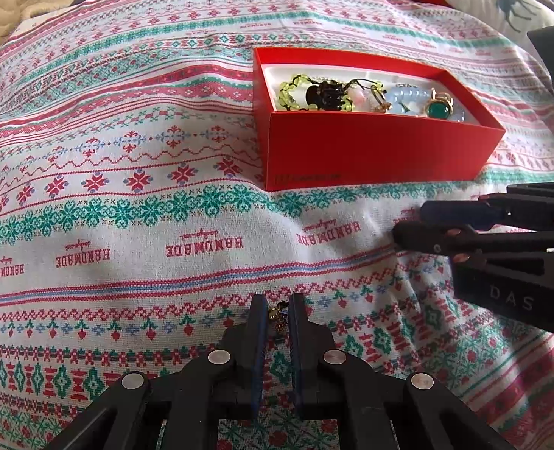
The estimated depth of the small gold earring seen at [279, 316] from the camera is 0.126 meters.
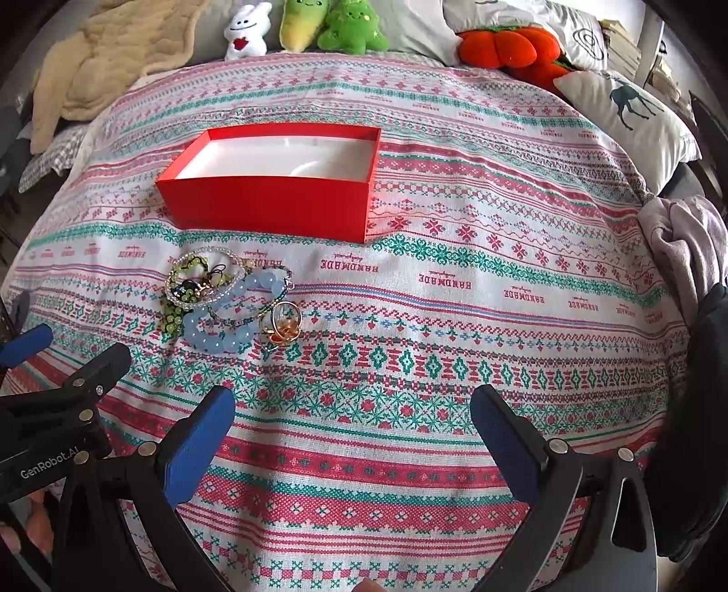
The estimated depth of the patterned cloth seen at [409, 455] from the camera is 0.137 meters.
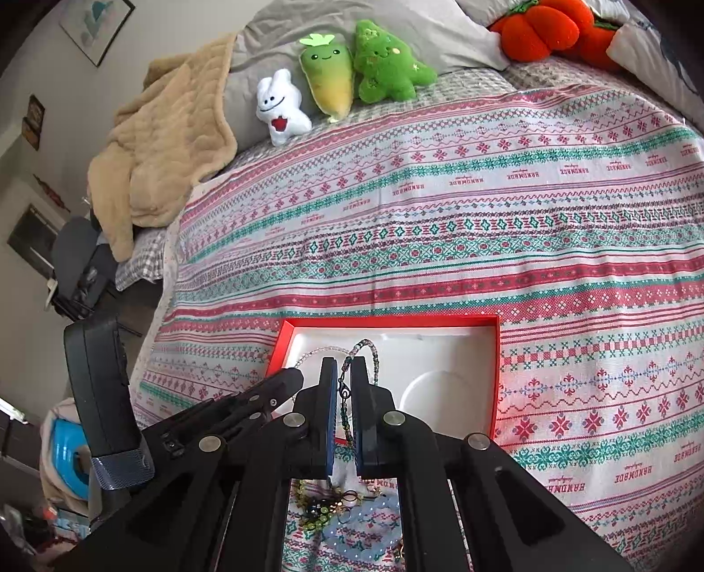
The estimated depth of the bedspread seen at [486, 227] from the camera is 0.247 meters.
